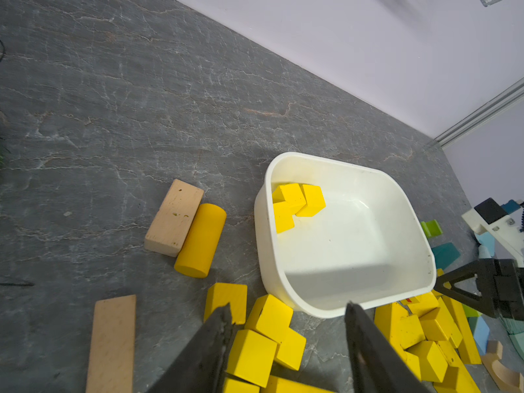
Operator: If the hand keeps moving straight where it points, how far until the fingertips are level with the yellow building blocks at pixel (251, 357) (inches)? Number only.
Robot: 1.6
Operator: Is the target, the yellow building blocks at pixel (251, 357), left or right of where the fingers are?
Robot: left
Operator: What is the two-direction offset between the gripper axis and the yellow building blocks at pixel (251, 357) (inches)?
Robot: 1.0 to the left and 4.0 down
